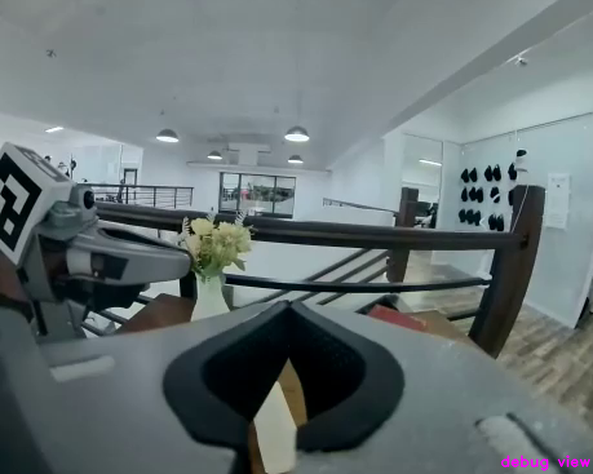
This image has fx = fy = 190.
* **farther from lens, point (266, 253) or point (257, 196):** Point (257, 196).
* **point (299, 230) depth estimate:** 2.0 ft.
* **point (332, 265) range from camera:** 7.3 ft.
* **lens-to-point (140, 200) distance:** 15.2 ft.
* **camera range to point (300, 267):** 7.3 ft.
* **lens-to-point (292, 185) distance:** 18.6 ft.
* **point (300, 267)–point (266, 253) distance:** 1.4 ft.
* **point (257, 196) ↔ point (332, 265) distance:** 13.7 ft.
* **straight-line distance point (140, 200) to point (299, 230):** 20.1 ft.
